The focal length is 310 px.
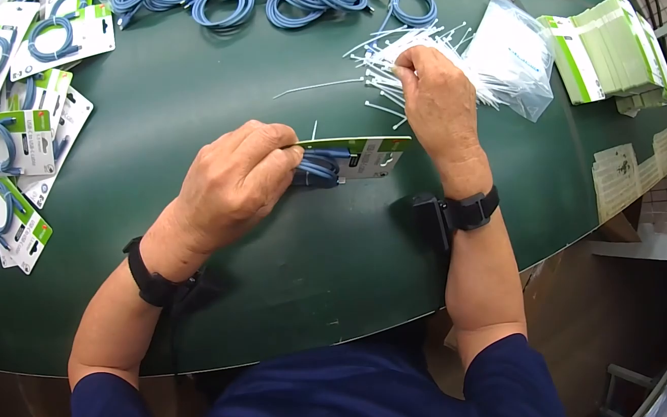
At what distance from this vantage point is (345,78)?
1.247ft

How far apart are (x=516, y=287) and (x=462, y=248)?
0.290ft

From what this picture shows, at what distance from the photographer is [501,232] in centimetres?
31.4

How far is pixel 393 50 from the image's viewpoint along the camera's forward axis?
383 mm

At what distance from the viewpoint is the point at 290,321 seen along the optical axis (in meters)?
0.36

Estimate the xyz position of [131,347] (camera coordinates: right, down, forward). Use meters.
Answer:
(-0.222, 0.159, 0.270)

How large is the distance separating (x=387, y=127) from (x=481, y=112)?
0.501 ft

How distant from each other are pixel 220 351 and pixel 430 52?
0.43 metres

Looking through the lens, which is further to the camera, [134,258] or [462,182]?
[462,182]

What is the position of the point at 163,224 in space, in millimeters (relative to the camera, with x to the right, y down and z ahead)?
(-153, 16, 253)

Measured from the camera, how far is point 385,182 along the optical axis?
397 mm

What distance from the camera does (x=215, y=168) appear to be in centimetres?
21.6

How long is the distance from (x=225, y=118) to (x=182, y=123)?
0.191 feet

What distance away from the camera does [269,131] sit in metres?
0.23

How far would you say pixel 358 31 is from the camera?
400 mm

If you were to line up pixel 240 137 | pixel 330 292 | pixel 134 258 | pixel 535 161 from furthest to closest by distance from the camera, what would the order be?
pixel 535 161, pixel 330 292, pixel 134 258, pixel 240 137

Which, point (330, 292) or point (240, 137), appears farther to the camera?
point (330, 292)

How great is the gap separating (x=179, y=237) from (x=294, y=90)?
0.23 m

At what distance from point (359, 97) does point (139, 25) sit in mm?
352

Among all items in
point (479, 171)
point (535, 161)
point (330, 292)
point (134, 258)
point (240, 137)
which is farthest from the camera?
point (535, 161)

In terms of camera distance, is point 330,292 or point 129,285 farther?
point 330,292

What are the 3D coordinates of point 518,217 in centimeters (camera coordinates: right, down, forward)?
(27.7, 1.5, 40.7)

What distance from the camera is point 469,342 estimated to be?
33.7cm
